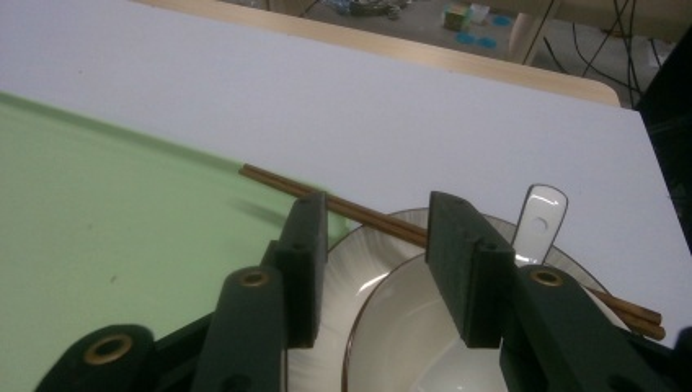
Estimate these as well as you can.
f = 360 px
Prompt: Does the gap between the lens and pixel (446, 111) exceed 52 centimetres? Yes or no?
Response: No

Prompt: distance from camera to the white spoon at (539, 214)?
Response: Roughly 15 centimetres

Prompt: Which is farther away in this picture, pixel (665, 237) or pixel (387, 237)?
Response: Pixel (665, 237)

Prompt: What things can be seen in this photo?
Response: A bowl, a plate, a spoon, a pair of chopsticks, a green mat and the dark gripper fingers are in view.

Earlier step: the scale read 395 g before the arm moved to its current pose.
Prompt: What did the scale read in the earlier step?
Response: 395 g

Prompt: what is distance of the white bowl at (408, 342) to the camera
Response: Roughly 18 centimetres

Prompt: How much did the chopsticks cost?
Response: Can't tell from the photo.

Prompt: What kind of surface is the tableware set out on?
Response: It is on a table with a white top that is partly covered by something flat and light green.

